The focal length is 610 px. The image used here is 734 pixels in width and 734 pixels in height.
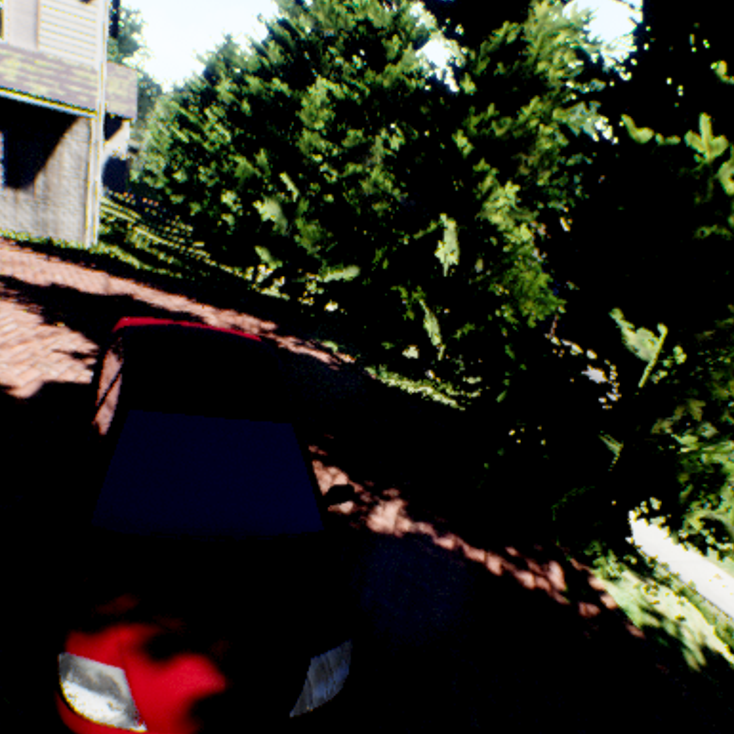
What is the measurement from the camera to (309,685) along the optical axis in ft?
11.5

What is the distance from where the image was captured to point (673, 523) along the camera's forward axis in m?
6.54

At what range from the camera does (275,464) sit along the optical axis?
4564 mm

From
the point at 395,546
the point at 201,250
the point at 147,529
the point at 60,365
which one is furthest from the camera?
the point at 201,250

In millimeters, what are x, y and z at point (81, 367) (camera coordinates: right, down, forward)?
(-3707, 55, 7999)

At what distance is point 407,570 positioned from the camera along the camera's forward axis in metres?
5.90

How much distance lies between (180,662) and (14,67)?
17204 mm

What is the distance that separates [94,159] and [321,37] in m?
8.32

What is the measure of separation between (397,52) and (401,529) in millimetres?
13711

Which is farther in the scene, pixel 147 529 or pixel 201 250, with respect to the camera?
pixel 201 250

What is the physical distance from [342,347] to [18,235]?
405 inches

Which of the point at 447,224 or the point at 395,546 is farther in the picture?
the point at 447,224

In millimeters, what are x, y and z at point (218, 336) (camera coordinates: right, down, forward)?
(-1400, -244, 5852)

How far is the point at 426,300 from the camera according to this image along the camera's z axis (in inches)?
446

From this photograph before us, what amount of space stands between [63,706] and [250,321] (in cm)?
937

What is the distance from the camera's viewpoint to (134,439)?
431 centimetres

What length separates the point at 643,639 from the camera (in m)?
5.71

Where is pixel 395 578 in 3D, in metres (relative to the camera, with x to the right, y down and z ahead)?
(0.28, 2.10, 5.75)

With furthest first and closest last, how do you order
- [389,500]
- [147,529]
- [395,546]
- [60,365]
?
[60,365], [389,500], [395,546], [147,529]

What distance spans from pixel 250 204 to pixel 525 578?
18241 millimetres

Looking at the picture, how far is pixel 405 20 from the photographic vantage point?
15.8m

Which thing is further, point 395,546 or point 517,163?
point 517,163

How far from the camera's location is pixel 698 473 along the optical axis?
21.1 feet
